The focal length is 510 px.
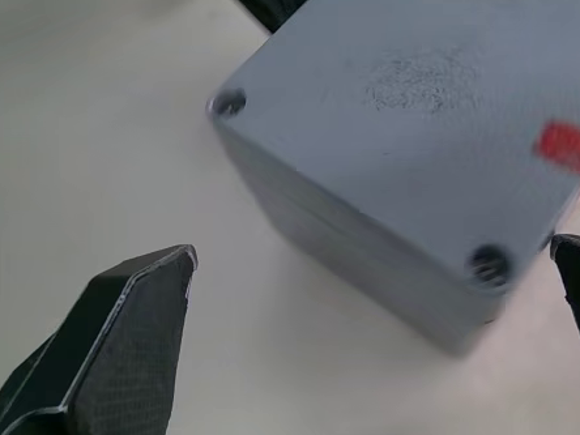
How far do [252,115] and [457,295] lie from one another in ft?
0.190

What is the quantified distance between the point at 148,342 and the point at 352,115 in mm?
62

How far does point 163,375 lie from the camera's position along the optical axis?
8.6 cm

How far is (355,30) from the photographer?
4.73 inches

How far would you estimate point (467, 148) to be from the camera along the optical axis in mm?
100

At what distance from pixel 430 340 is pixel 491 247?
0.058 metres

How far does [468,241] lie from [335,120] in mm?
38

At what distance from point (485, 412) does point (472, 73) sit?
8.4 cm

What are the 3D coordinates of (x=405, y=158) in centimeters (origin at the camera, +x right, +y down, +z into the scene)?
(2.3, -1.2, 10.2)

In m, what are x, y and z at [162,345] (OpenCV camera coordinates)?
(-0.021, 0.021, 0.085)

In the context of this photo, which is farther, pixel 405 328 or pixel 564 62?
pixel 405 328

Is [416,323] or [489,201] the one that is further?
[416,323]

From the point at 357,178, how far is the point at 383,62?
3.1cm

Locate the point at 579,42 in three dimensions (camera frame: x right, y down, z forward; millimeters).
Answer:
(62, -38, 105)

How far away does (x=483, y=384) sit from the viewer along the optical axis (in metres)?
0.130

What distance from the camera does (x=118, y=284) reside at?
76 mm

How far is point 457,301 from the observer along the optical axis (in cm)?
10.1

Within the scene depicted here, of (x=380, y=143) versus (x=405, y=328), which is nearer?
(x=380, y=143)

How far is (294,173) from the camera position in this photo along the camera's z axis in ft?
0.353

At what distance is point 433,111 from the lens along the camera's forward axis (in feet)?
0.346

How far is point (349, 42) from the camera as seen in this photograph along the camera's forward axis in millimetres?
119
